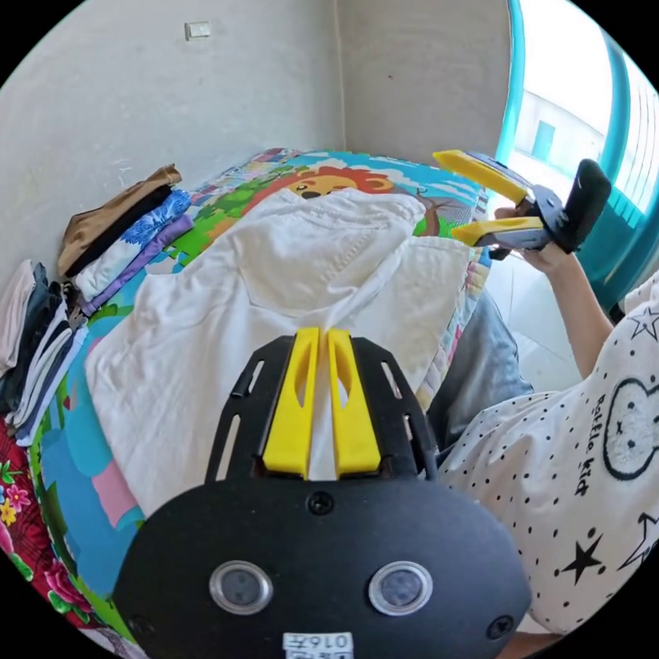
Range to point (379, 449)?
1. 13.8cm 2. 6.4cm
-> 2
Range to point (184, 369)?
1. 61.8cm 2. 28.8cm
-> 2
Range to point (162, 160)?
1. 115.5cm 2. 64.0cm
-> 2
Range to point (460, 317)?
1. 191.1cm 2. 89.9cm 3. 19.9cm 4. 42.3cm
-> 4
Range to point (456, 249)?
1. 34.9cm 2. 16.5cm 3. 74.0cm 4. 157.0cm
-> 1
